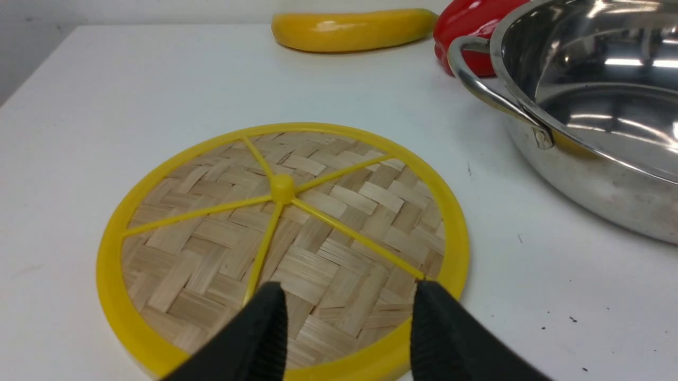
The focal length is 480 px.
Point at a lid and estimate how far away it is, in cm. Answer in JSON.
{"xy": [295, 204], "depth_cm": 28.2}
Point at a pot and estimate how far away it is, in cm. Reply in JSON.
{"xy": [582, 52], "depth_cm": 41.2}
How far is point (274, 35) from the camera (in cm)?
49.9
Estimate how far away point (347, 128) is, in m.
0.368
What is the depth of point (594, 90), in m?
0.413
